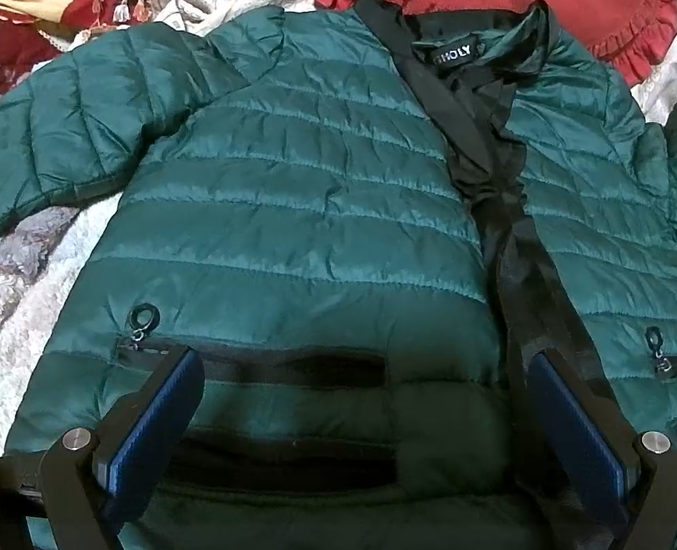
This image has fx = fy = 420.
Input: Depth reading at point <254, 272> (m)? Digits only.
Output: 0.189
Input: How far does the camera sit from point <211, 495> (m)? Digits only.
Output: 0.122
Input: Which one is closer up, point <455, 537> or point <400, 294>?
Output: point <455, 537>
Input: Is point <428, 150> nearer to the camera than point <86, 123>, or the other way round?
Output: point <86, 123>
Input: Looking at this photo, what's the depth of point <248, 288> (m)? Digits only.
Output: 0.184
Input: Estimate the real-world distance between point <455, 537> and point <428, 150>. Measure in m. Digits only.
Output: 0.262
